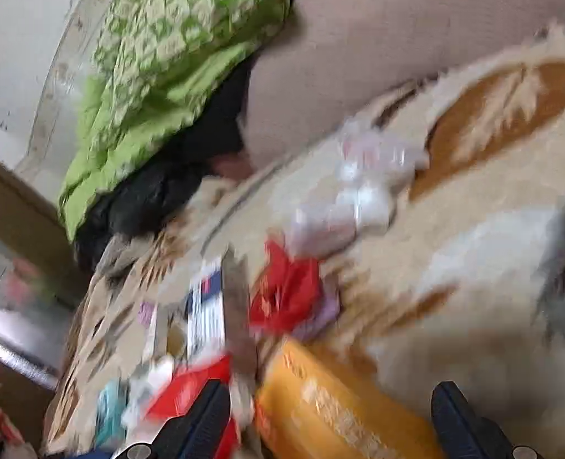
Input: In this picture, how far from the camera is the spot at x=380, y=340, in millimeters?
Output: 145 mm, roughly.
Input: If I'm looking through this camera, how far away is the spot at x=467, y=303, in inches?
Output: Around 4.9 in.
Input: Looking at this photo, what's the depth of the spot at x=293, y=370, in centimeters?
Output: 13.5 cm or so.
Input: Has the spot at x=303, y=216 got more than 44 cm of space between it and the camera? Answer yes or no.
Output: no
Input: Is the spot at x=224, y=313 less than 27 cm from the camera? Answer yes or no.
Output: yes
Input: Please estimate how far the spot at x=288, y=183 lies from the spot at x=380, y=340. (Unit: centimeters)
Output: Approximately 22.2 cm.
